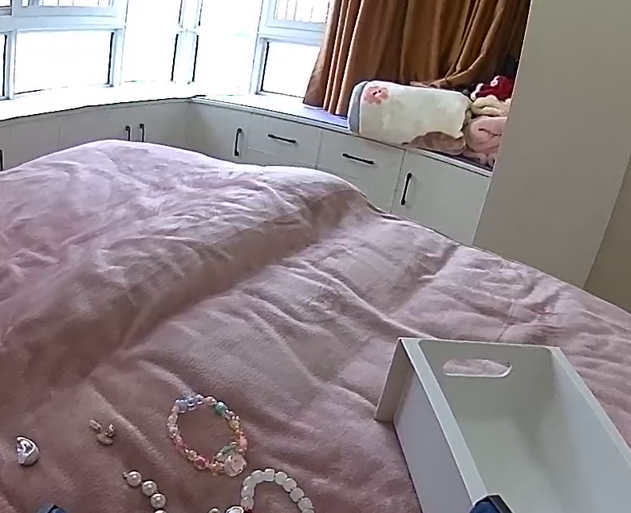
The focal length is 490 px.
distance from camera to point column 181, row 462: 0.356 metres.
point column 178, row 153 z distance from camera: 1.184 metres.
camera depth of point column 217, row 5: 2.734 metres.
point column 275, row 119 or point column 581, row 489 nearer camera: Point column 581, row 489.
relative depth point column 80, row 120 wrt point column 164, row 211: 0.895 metres.
